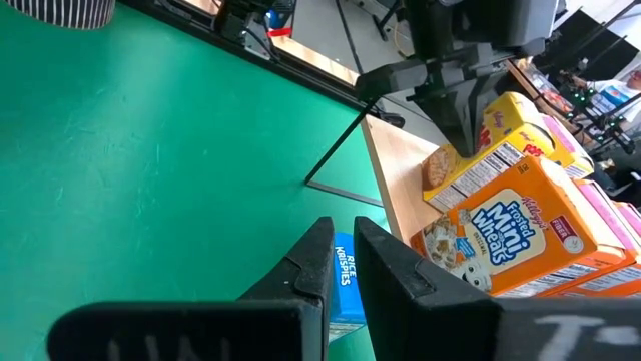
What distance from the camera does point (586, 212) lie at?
0.199 m

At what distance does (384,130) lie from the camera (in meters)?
0.400

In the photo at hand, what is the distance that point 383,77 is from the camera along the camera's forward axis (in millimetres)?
240

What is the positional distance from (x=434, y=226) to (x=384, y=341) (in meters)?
0.217

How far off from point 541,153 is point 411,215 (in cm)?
13.0

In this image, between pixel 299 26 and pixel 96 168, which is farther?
pixel 299 26

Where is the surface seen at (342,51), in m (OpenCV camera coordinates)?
(0.250, -1.241, 3.193)

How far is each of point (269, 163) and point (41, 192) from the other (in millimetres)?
260

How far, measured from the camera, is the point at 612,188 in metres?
3.241

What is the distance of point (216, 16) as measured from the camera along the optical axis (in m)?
0.577

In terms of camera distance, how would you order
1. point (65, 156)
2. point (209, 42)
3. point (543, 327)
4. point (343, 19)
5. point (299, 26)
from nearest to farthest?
point (543, 327)
point (65, 156)
point (209, 42)
point (299, 26)
point (343, 19)

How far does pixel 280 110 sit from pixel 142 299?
1.239 ft

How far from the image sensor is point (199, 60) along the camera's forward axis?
1.751 feet

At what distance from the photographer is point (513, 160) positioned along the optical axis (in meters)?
0.298

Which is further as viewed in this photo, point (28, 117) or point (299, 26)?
point (299, 26)

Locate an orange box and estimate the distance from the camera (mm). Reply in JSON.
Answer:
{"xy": [511, 231], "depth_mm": 219}

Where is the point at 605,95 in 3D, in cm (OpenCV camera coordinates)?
(268.9, -76.6, 299.6)

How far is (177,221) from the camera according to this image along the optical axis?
1.136ft
